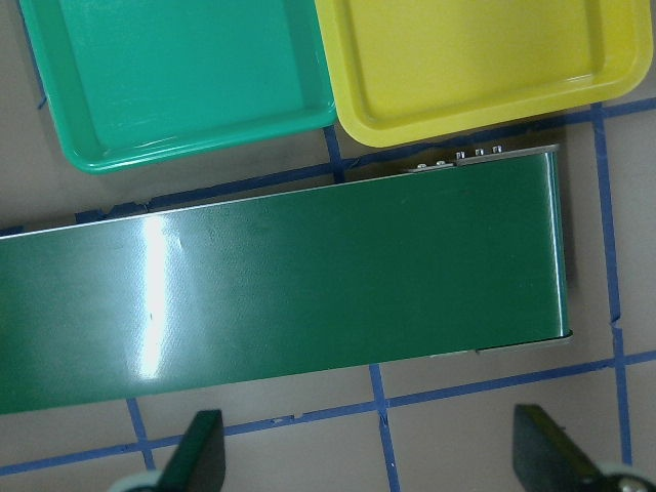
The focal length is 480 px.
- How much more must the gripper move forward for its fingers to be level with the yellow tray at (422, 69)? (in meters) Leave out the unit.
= 0.282
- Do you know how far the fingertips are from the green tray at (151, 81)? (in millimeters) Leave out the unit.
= 374
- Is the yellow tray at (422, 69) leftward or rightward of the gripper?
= right
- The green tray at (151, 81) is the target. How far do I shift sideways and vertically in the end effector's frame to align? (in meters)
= left: 0.172; up: 0.174
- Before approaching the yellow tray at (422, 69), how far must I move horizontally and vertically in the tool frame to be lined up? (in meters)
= right: 0.069; up: 0.183
